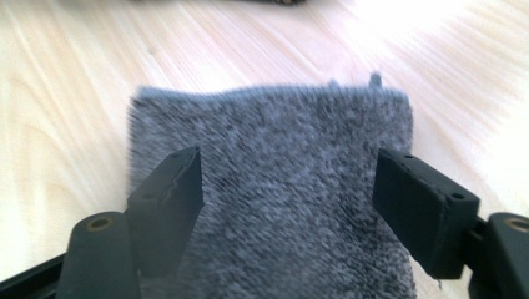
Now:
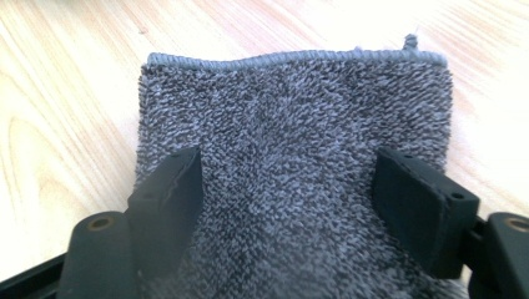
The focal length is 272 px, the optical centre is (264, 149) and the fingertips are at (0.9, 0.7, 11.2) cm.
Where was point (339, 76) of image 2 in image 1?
[312, 110]
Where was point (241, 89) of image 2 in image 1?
[224, 120]
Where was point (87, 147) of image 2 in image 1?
[92, 157]
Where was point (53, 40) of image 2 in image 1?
[69, 55]
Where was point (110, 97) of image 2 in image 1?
[117, 112]
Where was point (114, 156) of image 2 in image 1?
[116, 168]
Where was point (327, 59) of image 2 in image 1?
[301, 94]
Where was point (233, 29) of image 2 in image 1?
[235, 54]
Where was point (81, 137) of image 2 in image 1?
[87, 148]
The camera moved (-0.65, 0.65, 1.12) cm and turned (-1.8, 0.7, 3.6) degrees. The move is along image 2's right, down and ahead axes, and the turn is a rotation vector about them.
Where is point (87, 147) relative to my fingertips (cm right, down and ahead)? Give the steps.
Match in image 1: (92, 157)
Lens distortion: small
Corrected for the turn = (92, 157) rotated by (1.8, -0.7, -3.6) degrees = (88, 159)
Disparity in y = 159 - 147 = 12 px
Pixels from centre = 159 - 149 = 10 px
Depth = (focal length · move down - pixels from centre · move ahead) / disparity = (272 · 0.65 - 10 · 1.12) / 12 = (176.8 - 11.2) / 12 = 165.6 / 12 = 13.8 cm
Right of the camera = (x - centre x) · depth / focal length = (87 - 264) · 13.8 / 272 = -9.0 cm
Down from the camera = (y - centre y) · depth / focal length = (147 - 149) · 13.8 / 272 = -0.1 cm
Offset = (right, down, depth) - fingertips = (-9.0, -0.1, 13.8) - (0.9, 0.7, 11.2) = (-9.9, -0.8, 2.6) cm
Between the fingers? no
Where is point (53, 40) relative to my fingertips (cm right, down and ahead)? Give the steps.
Match in image 1: (69, 55)
Lens distortion: small
Corrected for the turn = (69, 55) rotated by (1.8, -0.7, -3.6) degrees = (56, 57)
Disparity in y = 57 - 40 = 17 px
Pixels from centre = 57 - 149 = -92 px
Depth = (focal length · move down - pixels from centre · move ahead) / disparity = (272 · 0.65 - (-92) · 1.12) / 17 = (176.8 - (-103.04)) / 17 = 279.84 / 17 = 16.5 cm
Right of the camera = (x - centre x) · depth / focal length = (53 - 264) · 16.5 / 272 = -12.8 cm
Down from the camera = (y - centre y) · depth / focal length = (40 - 149) · 16.5 / 272 = -6.6 cm
Offset = (right, down, depth) - fingertips = (-12.8, -6.6, 16.5) - (0.9, 0.7, 11.2) = (-13.7, -7.3, 5.3) cm
Between the fingers? no
